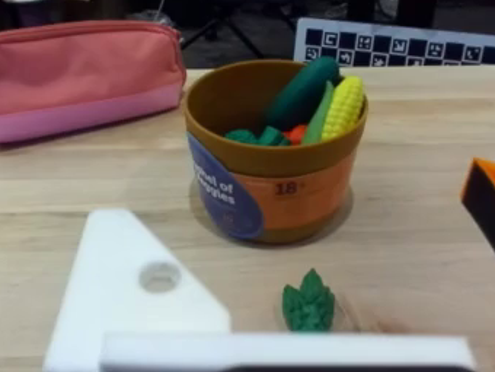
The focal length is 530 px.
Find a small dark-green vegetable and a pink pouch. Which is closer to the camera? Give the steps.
Small dark-green vegetable: at (309, 302), depth ≈ 34.8 cm
Pink pouch: at (60, 79), depth ≈ 55.1 cm
Compare the depths: 34.8 < 55.1
Answer: small dark-green vegetable
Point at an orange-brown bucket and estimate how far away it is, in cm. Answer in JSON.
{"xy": [271, 159], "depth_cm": 36.0}
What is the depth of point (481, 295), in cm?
36.8
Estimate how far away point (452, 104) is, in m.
0.59
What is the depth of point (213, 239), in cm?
41.7
